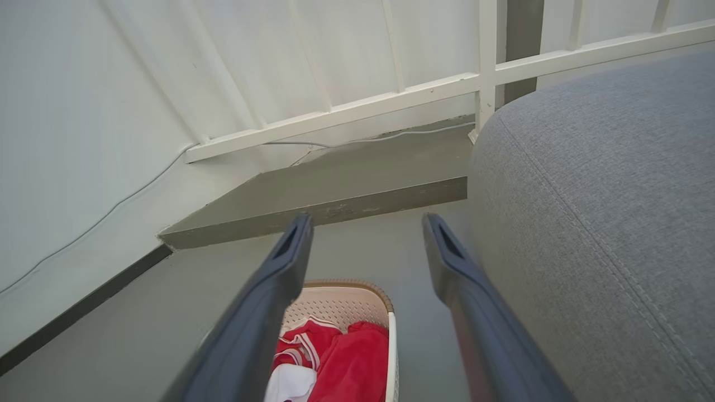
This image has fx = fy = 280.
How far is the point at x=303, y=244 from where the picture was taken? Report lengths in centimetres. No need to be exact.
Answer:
9 centimetres
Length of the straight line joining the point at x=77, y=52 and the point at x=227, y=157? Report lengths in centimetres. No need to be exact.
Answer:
42 centimetres
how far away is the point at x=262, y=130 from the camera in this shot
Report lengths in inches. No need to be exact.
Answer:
29 inches
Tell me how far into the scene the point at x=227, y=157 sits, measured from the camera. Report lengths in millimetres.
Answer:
878 millimetres
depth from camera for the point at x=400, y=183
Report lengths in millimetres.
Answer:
686 millimetres
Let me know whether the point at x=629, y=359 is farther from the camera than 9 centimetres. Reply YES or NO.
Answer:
YES
